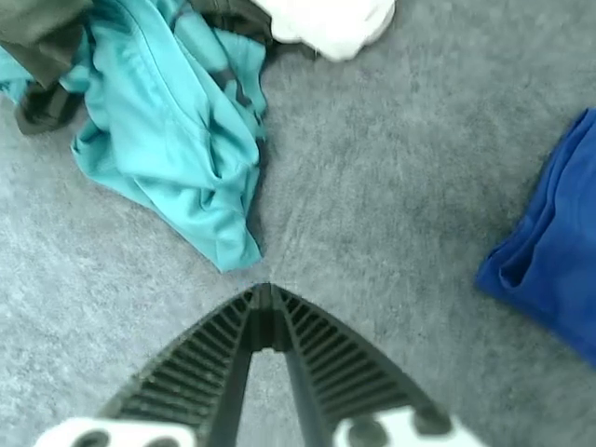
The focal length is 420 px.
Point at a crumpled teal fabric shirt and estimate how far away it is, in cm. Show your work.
Location: (177, 141)
Endpoints: (80, 130), (264, 138)
Apparent size = √((264 − 80)² + (138 − 130)²) = 184 px
True size ≈ 11.9 cm
Distance = focal length × true size / apparent size = 420 × 11.9 / 184 = 27.2 cm
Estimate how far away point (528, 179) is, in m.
0.282
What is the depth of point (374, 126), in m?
0.289
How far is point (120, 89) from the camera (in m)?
0.254
